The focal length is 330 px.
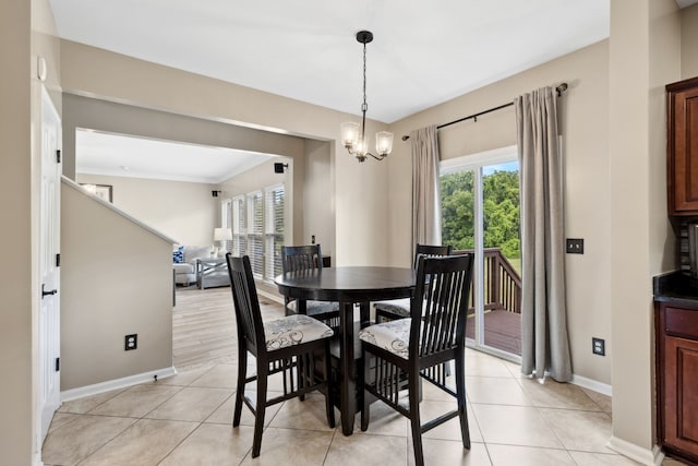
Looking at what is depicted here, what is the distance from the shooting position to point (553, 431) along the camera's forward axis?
2049 mm

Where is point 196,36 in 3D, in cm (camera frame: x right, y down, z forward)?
(-118, -152, 255)

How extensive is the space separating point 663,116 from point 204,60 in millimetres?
3342

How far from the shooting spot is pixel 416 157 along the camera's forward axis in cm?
397

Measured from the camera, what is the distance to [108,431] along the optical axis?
82.1 inches

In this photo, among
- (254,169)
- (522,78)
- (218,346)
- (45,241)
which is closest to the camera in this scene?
(45,241)

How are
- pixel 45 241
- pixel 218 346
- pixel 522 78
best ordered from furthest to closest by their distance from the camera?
pixel 218 346 → pixel 522 78 → pixel 45 241

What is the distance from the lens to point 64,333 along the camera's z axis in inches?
98.0

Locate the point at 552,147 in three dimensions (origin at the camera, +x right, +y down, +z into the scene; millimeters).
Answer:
(1665, -696, 2699)

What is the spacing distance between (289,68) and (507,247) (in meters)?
2.73

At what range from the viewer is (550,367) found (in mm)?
2793

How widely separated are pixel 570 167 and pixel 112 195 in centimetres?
953

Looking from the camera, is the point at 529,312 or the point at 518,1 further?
the point at 529,312

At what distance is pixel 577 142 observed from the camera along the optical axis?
267 cm

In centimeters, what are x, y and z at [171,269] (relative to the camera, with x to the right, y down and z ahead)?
(-156, 32, 291)

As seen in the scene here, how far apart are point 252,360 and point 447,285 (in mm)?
2320

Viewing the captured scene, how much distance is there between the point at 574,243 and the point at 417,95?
84.1 inches

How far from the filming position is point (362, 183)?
433 cm

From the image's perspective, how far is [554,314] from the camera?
2703 mm

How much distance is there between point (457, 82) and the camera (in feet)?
10.8

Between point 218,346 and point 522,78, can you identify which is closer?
point 522,78

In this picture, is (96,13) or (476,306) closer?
(96,13)

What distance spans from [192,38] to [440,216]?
2.88 meters
